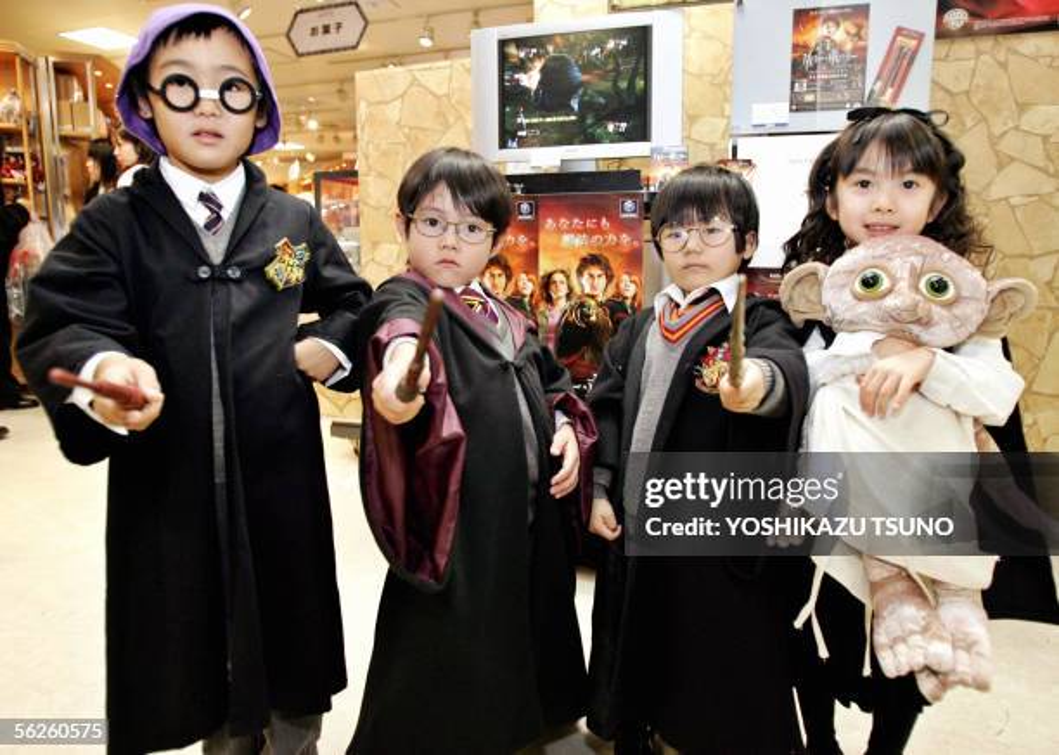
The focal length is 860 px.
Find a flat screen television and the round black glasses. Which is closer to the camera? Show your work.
Flat screen television: at (578, 87), depth: about 195.5 cm
Round black glasses: at (192, 94), depth: about 100.1 cm
Compare the depths: 100.1 < 195.5
Answer: round black glasses
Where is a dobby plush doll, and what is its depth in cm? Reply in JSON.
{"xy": [912, 426], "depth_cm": 96.8}
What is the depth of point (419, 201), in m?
1.10
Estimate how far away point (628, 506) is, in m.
1.12
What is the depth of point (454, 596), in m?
1.05
